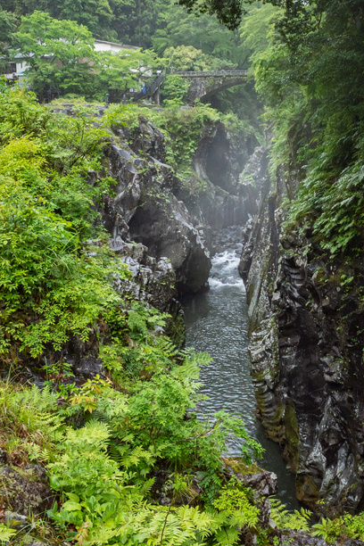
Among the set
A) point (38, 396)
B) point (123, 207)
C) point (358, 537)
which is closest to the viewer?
point (38, 396)

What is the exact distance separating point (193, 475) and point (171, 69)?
3036 centimetres

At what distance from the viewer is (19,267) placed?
5312mm

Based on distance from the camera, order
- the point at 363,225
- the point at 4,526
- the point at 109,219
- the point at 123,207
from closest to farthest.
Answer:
the point at 4,526 → the point at 363,225 → the point at 109,219 → the point at 123,207

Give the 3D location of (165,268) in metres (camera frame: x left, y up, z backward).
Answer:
(0.55, 0.23, -14.88)

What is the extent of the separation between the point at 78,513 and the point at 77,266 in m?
3.22

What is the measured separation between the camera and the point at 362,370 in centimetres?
785

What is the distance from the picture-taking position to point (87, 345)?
6132 millimetres

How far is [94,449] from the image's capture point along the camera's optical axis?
4.32 meters

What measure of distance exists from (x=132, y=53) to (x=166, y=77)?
10.8 feet

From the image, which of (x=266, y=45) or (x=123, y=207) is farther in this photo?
(x=266, y=45)

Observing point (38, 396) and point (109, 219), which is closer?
point (38, 396)

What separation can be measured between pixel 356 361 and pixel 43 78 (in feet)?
71.7

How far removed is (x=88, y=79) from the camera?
74.7 ft

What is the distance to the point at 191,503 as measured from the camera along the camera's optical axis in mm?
4581

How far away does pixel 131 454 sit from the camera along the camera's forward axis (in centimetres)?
460

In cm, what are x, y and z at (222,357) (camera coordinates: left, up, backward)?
(-156, -308, -1565)

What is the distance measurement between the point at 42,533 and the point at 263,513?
2.74 meters

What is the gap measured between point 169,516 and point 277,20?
40.3 feet

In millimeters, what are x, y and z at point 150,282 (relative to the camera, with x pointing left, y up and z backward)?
(843, -212, -11693)

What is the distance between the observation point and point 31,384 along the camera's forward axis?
5.18 m

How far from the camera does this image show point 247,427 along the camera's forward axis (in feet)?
39.1

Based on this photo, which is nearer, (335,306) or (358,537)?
(358,537)
